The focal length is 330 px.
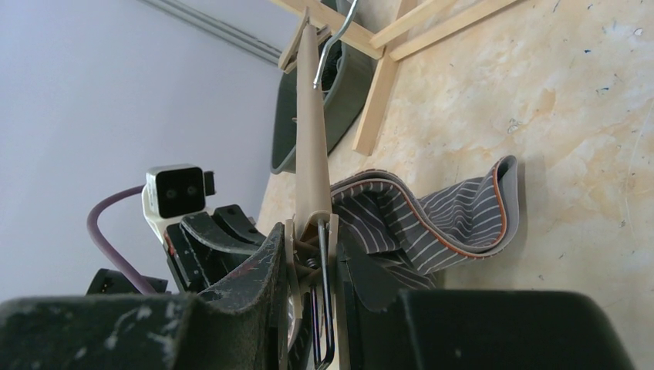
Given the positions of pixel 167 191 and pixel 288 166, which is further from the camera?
pixel 288 166

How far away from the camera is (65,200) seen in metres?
0.68

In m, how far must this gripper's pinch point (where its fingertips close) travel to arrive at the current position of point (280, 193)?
0.58

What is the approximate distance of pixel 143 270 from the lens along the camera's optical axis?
0.72 m

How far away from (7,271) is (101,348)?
0.84 meters

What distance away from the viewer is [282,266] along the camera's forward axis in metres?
0.11

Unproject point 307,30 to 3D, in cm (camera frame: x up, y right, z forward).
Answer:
(11.8, -1.5, 24.9)

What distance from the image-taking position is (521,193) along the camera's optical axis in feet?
0.74

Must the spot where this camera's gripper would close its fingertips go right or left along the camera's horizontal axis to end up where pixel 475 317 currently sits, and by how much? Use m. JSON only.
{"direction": "right", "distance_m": 0.019}

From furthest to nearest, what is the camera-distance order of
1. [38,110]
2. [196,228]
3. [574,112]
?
[38,110], [196,228], [574,112]

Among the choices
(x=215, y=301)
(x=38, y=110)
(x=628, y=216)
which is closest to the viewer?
(x=215, y=301)

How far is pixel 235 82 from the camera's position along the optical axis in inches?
34.71

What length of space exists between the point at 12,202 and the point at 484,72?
32.99 inches

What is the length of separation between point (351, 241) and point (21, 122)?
0.84 meters

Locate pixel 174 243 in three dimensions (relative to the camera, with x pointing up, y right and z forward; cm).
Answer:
(-4.2, -11.5, 25.1)

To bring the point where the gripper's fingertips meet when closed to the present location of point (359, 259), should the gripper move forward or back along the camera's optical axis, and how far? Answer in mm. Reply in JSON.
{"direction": "back", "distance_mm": 48}

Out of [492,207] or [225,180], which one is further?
[225,180]

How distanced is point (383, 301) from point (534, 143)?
213 millimetres

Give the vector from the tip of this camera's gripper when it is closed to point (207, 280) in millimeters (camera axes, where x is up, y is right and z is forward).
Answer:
(-46, -82, 89)

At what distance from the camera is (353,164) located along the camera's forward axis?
0.46 metres

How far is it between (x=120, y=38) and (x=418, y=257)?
87.0 centimetres

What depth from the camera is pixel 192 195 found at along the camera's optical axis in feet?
0.96

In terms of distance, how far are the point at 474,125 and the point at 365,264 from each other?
231mm

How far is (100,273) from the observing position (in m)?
0.28

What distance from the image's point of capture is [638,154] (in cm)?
17.4

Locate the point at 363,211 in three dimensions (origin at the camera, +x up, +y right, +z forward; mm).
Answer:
(-14, 21, 193)

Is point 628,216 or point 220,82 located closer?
point 628,216
